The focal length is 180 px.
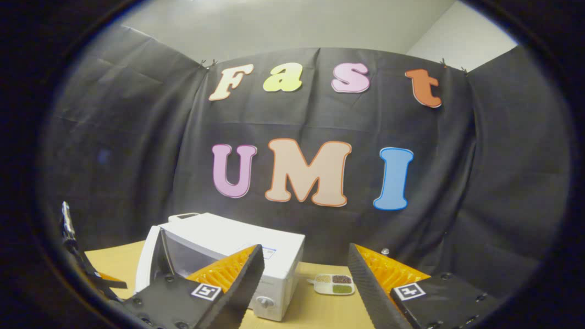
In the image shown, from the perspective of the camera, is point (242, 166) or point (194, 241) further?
point (242, 166)

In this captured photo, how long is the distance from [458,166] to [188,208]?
154.1 cm

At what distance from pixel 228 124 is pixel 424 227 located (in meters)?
1.19

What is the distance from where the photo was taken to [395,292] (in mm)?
55

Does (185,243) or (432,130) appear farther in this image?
(432,130)

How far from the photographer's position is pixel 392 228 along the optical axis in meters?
0.67

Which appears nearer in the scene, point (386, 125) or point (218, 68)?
point (386, 125)

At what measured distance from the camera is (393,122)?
2.334 feet

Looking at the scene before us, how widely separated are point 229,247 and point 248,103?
2.641ft

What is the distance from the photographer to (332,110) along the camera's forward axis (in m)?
0.79

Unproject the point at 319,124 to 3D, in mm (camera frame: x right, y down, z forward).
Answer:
(121, -210, 796)

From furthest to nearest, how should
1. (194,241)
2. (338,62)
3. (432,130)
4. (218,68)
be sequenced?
(218,68), (338,62), (432,130), (194,241)

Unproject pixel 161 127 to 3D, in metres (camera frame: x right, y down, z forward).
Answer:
(-0.921, -0.306, 0.959)

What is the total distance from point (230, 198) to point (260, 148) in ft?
1.08

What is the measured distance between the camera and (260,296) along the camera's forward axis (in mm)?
296

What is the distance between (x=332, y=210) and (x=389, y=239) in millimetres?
329

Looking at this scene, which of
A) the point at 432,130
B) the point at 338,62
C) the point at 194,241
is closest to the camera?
the point at 194,241

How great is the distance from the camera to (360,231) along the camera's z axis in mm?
706

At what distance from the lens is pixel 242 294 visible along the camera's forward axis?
0.08 m

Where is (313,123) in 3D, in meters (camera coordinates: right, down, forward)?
(0.094, -0.220, 0.803)

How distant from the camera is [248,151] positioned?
0.86 meters

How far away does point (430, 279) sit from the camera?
0.05 meters

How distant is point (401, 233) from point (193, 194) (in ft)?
3.73
